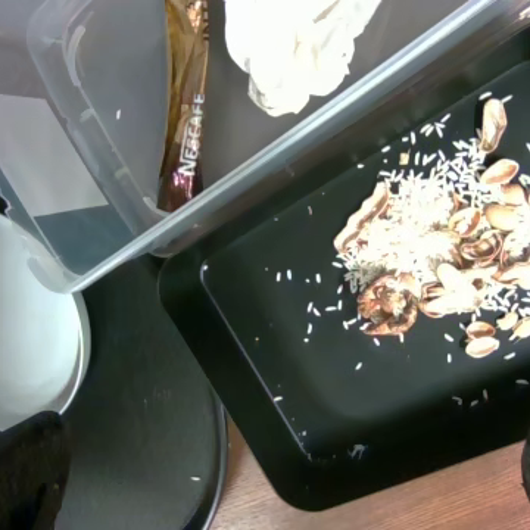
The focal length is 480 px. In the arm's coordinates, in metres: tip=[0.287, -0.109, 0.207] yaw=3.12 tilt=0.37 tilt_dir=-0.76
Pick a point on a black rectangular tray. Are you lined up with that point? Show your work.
Black rectangular tray: pixel (351, 427)
Spot straight below the gripper: (389, 262)
Error right in the picture ≈ -0.021 m
Error up in the picture ≈ -0.118 m
Picture right, in the arm's axes = (cos(yaw), sin(yaw)) = (cos(3.12), sin(3.12)) = (-1.000, 0.022)
Picture up, in the arm's axes = (-sin(yaw), cos(yaw)) = (-0.022, -1.000)
Move = error right · picture right + error up · picture up = -0.021 · (-1.000, 0.022) + (-0.118) · (-0.022, -1.000) = (0.024, 0.118) m
New position = tip + move = (0.287, -0.109) + (0.024, 0.118) = (0.311, 0.009) m
Distance to move = √(0.024² + 0.118²) = 0.120 m
Lined up (within 0.02 m)? 0.120 ≥ 0.02, so no
